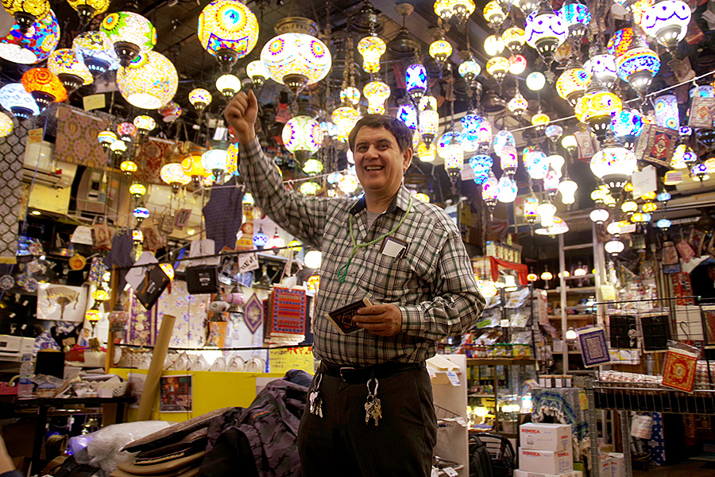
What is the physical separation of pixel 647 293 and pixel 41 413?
9.32 meters

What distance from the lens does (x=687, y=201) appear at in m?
7.97

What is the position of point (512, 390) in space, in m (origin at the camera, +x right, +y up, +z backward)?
(1.98, -1.95, -6.39)

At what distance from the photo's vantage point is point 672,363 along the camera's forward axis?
9.39 feet

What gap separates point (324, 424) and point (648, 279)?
9.42 m

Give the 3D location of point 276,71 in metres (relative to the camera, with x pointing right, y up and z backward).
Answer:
(-0.59, 1.21, -3.63)

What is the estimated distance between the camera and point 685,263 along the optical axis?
8508 mm

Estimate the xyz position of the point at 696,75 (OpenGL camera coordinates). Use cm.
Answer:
(397, 191, -586)

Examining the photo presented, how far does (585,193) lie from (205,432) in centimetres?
840

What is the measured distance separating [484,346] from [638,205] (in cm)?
384

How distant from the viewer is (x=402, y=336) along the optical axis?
1345mm

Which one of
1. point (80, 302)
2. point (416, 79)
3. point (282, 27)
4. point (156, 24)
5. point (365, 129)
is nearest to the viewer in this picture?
point (365, 129)

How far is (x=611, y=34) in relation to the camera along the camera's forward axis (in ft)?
16.7

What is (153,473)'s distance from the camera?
2.42 meters

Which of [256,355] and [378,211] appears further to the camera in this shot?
[256,355]

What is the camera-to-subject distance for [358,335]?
1.36m

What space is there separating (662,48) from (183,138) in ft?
26.7

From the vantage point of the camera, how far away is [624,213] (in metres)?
7.79

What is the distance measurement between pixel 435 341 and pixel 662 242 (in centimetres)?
924

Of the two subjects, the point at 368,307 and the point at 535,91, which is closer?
the point at 368,307

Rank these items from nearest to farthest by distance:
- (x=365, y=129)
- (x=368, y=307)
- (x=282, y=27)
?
(x=368, y=307) → (x=365, y=129) → (x=282, y=27)

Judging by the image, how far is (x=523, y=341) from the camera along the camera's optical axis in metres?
6.31
